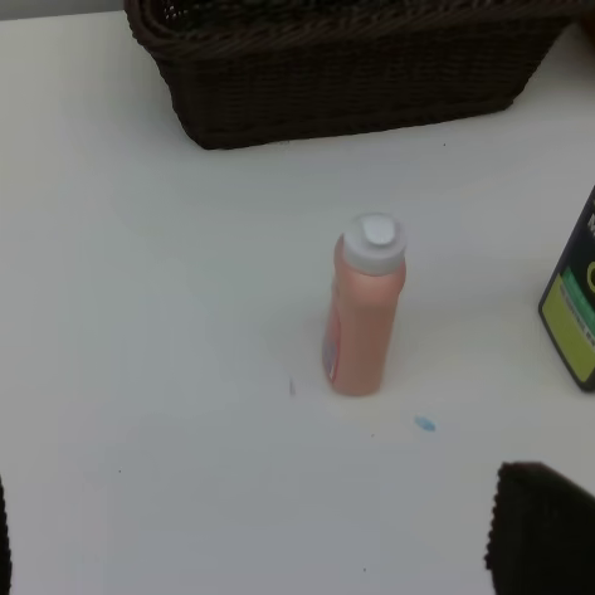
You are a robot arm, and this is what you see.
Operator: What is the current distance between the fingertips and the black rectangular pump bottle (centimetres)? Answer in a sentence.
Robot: From the end effector fingertips to the black rectangular pump bottle it is 32.4 centimetres.
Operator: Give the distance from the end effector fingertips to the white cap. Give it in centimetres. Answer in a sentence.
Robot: Measured from the fingertips, the white cap is 23.4 centimetres away.
